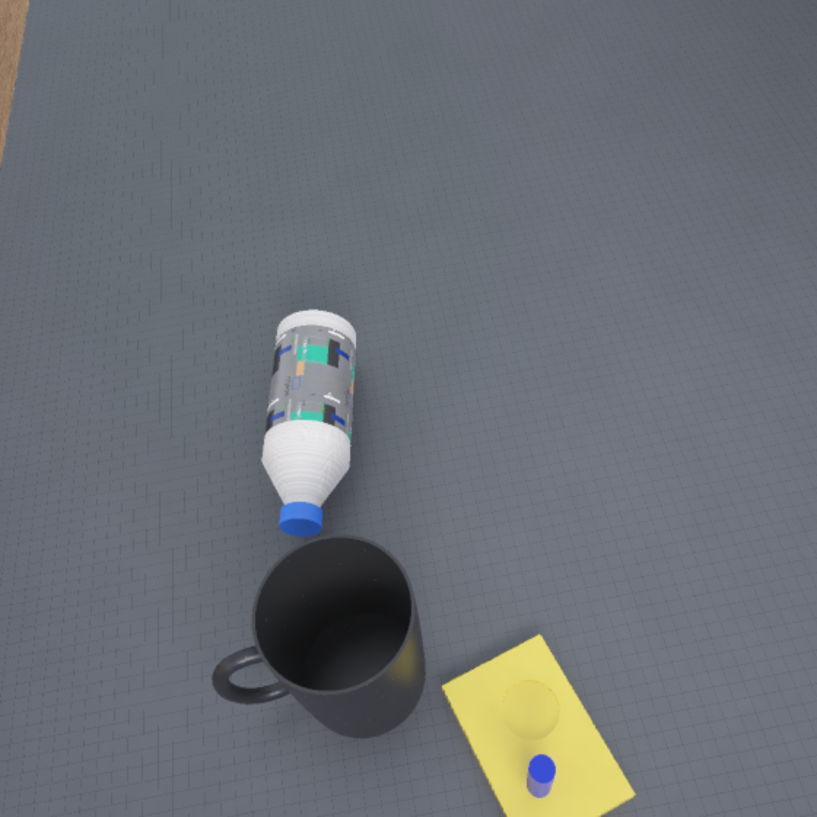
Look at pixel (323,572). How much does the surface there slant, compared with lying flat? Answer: 89 degrees.
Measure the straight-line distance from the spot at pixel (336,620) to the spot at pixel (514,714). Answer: 14cm.
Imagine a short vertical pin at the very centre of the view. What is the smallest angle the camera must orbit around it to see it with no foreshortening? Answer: 56 degrees.
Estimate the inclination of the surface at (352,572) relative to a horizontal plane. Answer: 89 degrees.
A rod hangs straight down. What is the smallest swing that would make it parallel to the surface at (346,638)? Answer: 90 degrees.
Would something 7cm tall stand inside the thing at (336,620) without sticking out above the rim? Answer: Yep.
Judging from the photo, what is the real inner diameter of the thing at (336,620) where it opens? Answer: 9cm.
